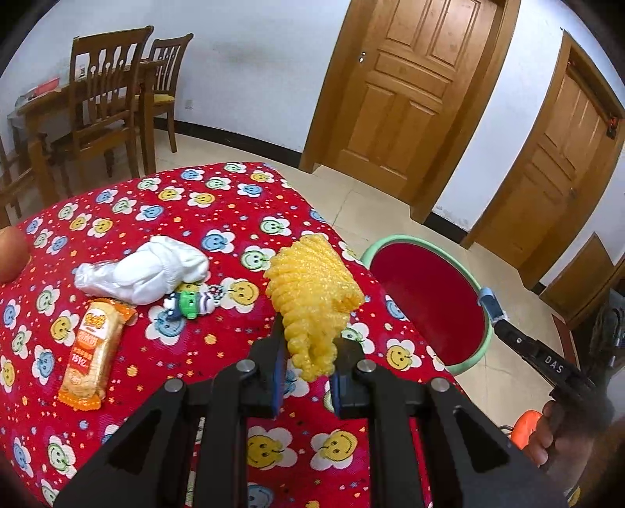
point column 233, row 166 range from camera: 36.9 cm
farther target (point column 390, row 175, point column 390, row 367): point column 390, row 175
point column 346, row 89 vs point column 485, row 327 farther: point column 346, row 89
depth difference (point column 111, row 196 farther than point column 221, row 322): 6.5 cm
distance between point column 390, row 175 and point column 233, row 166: 154.8 cm
